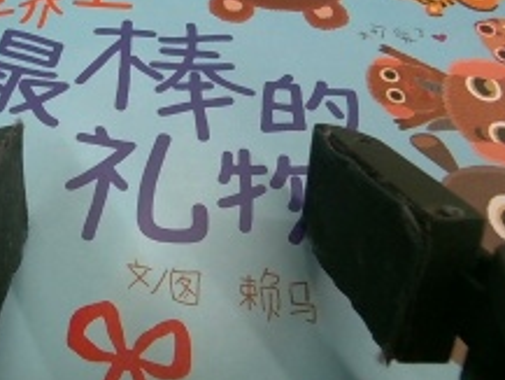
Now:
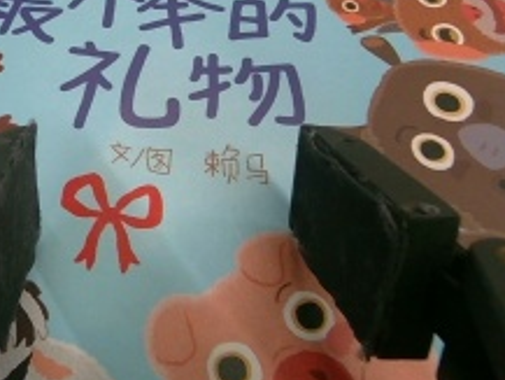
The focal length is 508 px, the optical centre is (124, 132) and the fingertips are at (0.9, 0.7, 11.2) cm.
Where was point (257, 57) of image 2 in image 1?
[294, 155]
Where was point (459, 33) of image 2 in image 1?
out of view
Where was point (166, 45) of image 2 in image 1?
[189, 135]
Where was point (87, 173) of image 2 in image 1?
[99, 302]
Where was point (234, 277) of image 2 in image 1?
out of view
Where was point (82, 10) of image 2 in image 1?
[91, 87]
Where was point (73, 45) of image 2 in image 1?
[81, 131]
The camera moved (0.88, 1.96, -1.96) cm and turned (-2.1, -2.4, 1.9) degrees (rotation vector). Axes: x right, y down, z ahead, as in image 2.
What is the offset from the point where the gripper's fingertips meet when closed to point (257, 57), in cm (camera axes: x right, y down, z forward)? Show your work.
In image 1: (294, 155)
Lens distortion: small
With the camera's turn undone = (294, 155) rotated by (2.1, 2.4, -1.9) degrees = (318, 130)
Disparity in y = 130 − 57 = 73 px
Pixels from centre = 130 − 132 = -2 px
Depth = (focal length × move down − pixels from centre × move ahead) / disparity = (508 × 1.96 − (-2) × (-1.96)) / 73 = (995.68 − 3.92) / 73 = 991.76 / 73 = 13.6 cm
Right of the camera = (x − centre x) × depth / focal length = (257 − 124) × 13.6 / 508 = 3.6 cm
Down from the camera = (y − centre y) × depth / focal length = (57 − 132) × 13.6 / 508 = -2.0 cm
From the fingertips = (right, down, depth) − fingertips = (3.6, -2.0, 13.6) − (0.9, 0.7, 11.2) = (2.7, -2.7, 2.4) cm
If I closed now, would that point be between the fingertips? no
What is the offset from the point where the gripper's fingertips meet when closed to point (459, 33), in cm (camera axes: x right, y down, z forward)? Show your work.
In image 1: out of view, so can't triangulate
Depth by eye ≈ 13.5 cm
Right of the camera = (x − centre x) × depth / focal length = (459 − 124) × 13.5 / 508 = 8.9 cm
Down from the camera = (y − centre y) × depth / focal length = (33 − 132) × 13.5 / 508 = -2.6 cm
From the fingertips = (right, down, depth) − fingertips = (8.9, -2.6, 13.5) − (0.9, 0.7, 11.2) = (8.0, -3.3, 2.3) cm
If I closed now, would that point be between the fingertips? no
